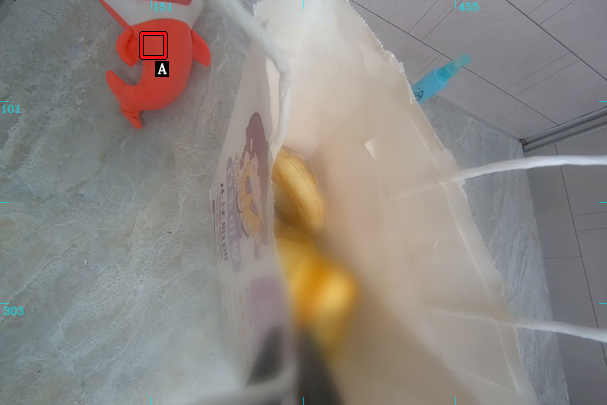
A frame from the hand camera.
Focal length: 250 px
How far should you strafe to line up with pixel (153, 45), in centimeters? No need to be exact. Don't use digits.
Seventeen centimetres to the left
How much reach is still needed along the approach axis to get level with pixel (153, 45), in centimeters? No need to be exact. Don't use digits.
Twenty-nine centimetres
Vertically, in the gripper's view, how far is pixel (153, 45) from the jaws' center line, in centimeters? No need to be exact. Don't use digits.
Ten centimetres up
